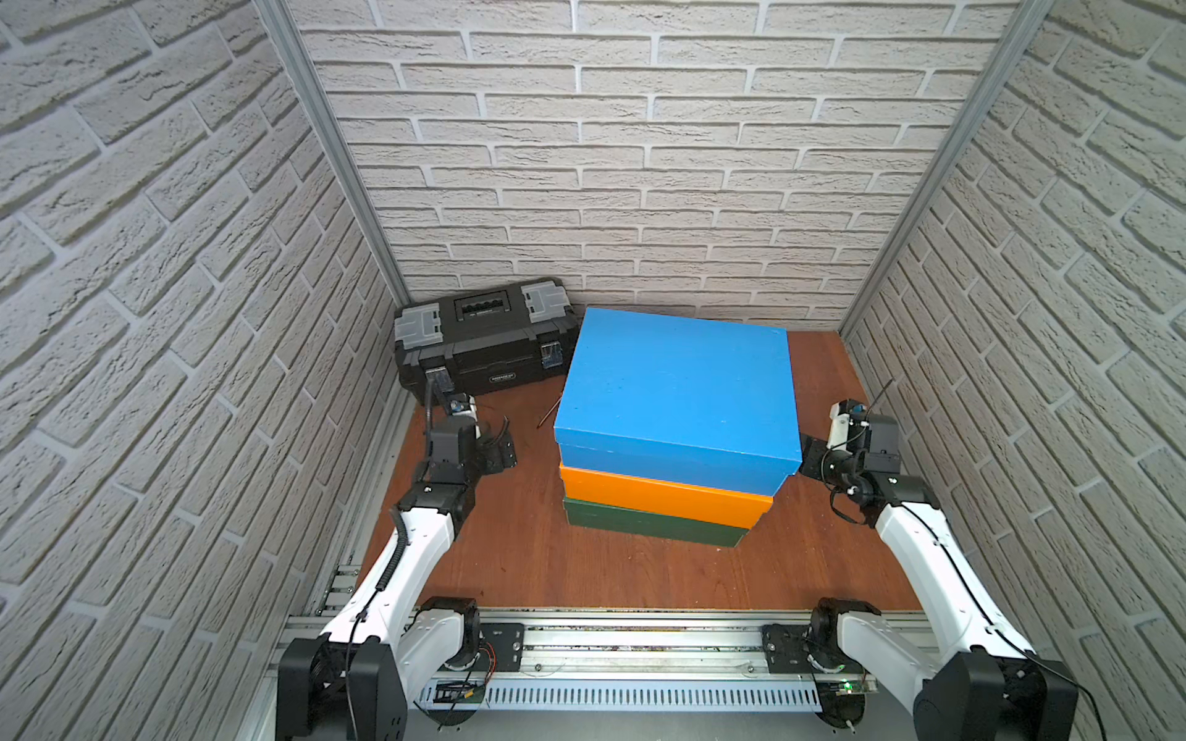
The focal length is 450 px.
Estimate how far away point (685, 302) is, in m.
1.205
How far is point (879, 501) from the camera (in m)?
0.566
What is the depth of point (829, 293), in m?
1.172
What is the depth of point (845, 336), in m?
1.244
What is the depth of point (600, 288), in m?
1.172
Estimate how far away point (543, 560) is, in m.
0.858
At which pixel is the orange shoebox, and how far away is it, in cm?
(681, 500), 68.2 cm
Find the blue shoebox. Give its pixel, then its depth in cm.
(624, 415), 63.3 cm
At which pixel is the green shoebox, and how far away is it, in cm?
(582, 514), 81.3 cm
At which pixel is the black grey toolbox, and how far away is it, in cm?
(535, 323), 100.2 cm
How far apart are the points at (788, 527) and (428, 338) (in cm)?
84.4
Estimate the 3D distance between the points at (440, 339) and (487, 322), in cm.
10.6
